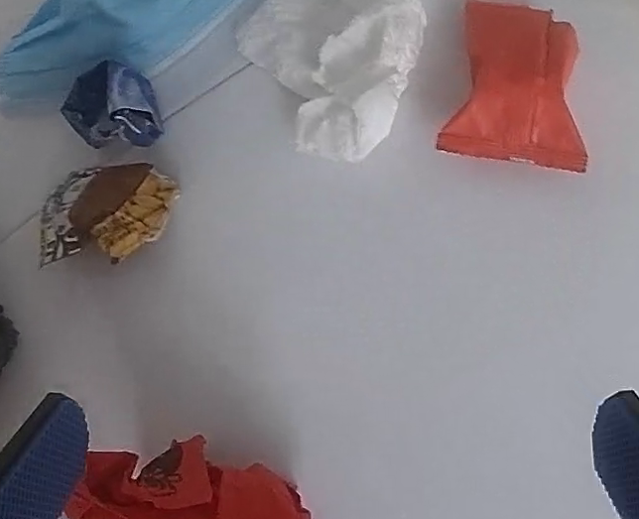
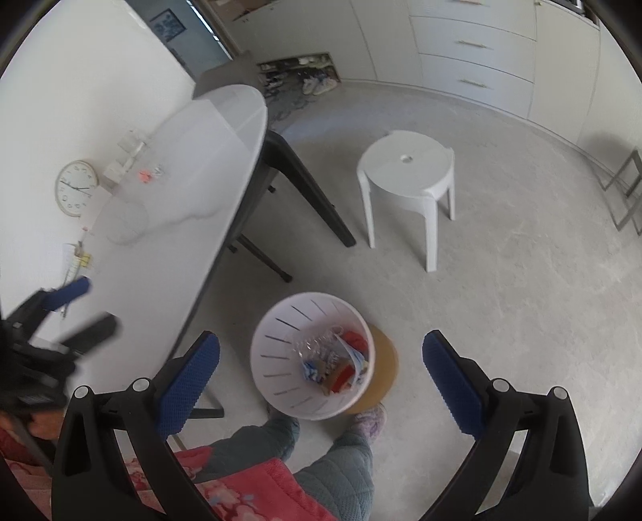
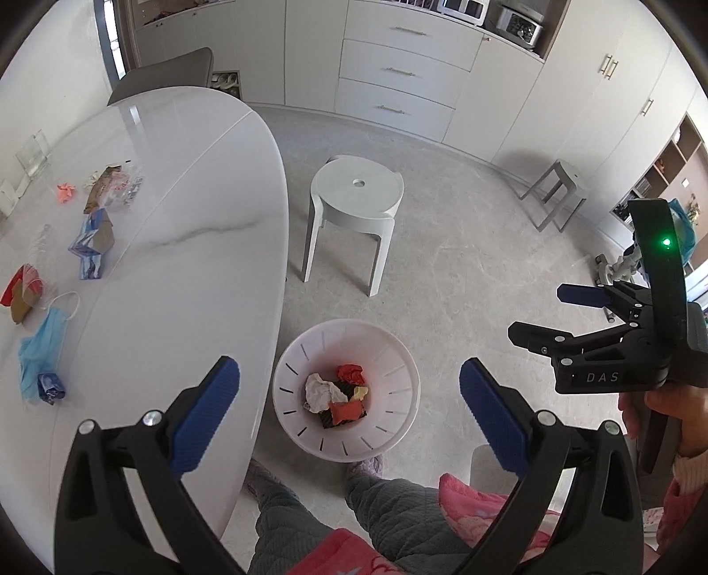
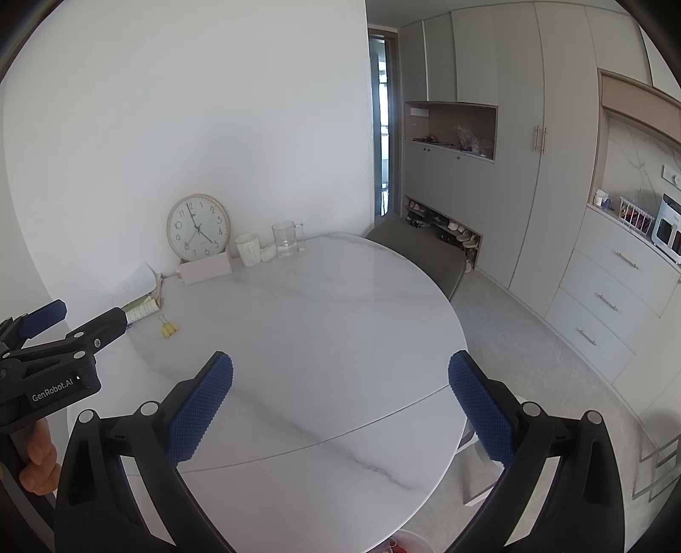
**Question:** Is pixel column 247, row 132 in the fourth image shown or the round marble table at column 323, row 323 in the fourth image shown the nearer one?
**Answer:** round marble table at column 323, row 323 in the fourth image shown

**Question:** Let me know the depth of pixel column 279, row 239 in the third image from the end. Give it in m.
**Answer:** 1.251

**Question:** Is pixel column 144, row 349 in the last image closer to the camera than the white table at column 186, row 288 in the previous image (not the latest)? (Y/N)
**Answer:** N

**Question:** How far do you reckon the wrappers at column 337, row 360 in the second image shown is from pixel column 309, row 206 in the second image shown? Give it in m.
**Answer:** 0.884

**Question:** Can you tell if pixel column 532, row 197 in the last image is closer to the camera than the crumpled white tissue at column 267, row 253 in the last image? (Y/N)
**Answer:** N

